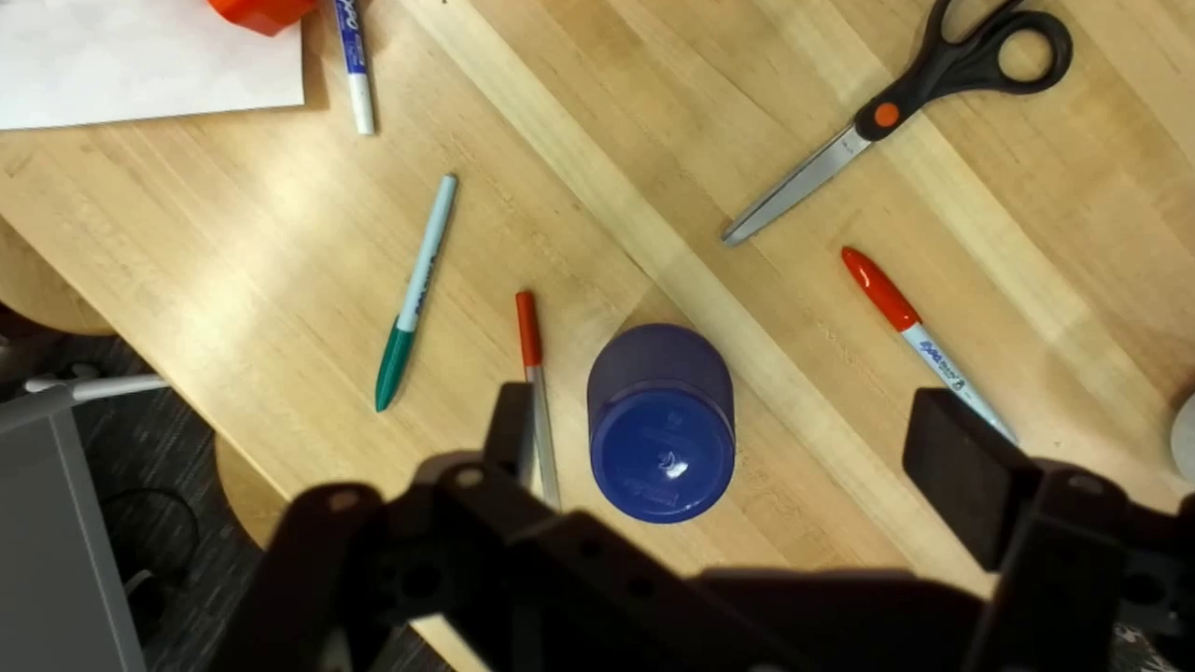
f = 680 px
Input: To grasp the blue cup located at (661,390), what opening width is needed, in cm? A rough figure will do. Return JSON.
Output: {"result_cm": 6}
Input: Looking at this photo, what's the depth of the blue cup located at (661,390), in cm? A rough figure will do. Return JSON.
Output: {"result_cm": 27}
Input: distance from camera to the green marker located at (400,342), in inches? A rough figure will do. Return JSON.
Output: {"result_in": 15}
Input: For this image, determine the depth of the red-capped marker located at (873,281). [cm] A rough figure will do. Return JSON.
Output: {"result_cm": 36}
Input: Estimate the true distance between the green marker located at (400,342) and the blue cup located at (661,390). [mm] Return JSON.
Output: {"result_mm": 181}
